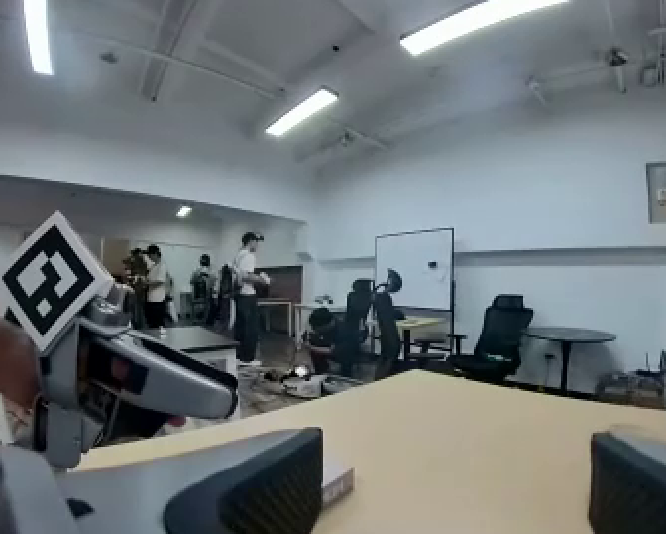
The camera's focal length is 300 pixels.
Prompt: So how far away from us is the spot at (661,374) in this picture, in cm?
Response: 124.7

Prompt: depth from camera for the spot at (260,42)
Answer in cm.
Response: 290.6

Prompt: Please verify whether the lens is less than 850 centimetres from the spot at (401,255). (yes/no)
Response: yes

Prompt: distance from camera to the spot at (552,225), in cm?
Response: 218.9

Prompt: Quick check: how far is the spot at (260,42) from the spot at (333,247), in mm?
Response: 2919

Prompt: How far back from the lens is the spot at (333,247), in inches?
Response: 191.5

